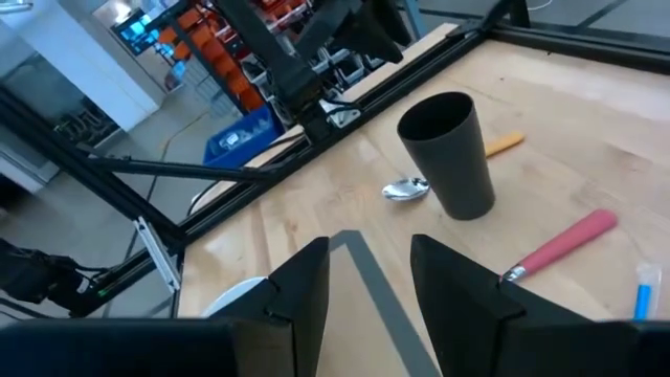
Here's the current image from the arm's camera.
Relative to the gripper, the spoon seen at 408,189 is on the right.
The depth of the spoon seen at 408,189 is 45.7 cm.
The image puts the black cup seen at 438,126 at a depth of 36.1 cm.
Compared with the jaws, the black cup seen at 438,126 is off to the right.
